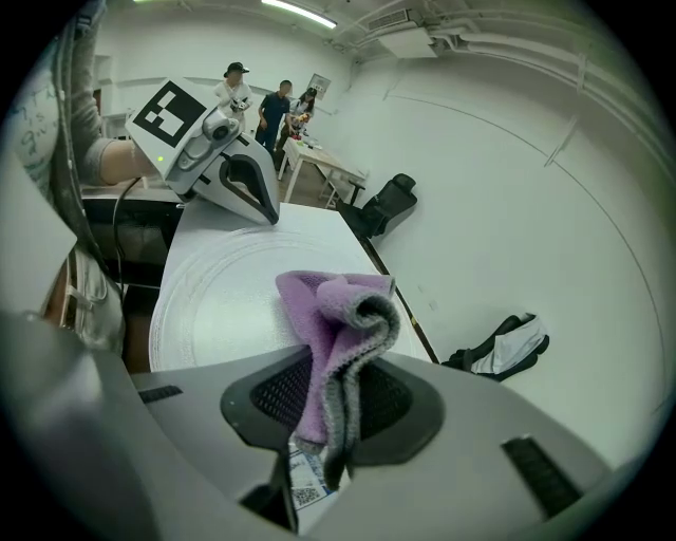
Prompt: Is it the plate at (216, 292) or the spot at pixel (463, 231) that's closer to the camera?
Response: The plate at (216, 292).

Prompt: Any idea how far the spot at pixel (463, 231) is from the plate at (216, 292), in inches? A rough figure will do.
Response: 71in.

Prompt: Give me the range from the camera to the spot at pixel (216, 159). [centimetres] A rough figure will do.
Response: 13cm.

